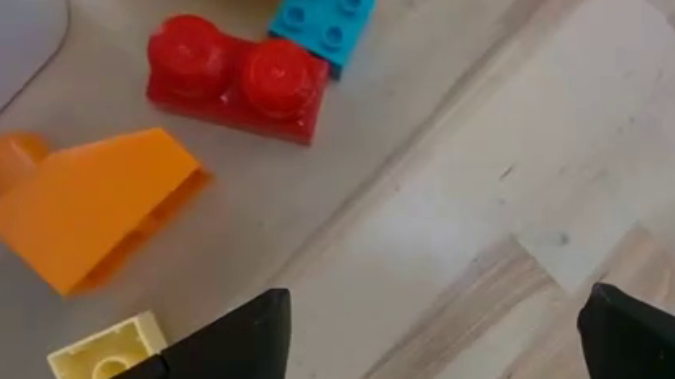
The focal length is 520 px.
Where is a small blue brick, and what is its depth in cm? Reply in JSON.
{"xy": [324, 12], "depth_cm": 20.0}
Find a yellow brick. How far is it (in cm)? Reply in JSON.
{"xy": [110, 350], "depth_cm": 18.1}
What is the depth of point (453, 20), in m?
0.230
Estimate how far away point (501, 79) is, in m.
0.232
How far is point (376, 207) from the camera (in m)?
0.220
